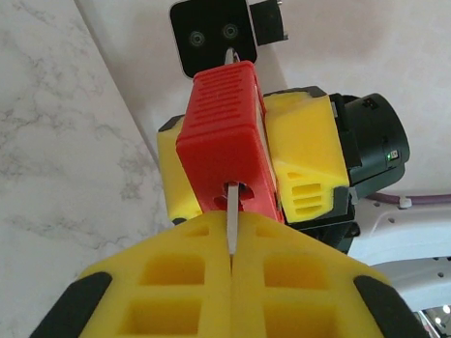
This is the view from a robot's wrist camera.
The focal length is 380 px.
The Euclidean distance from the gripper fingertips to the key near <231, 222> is 1.6 centimetres.
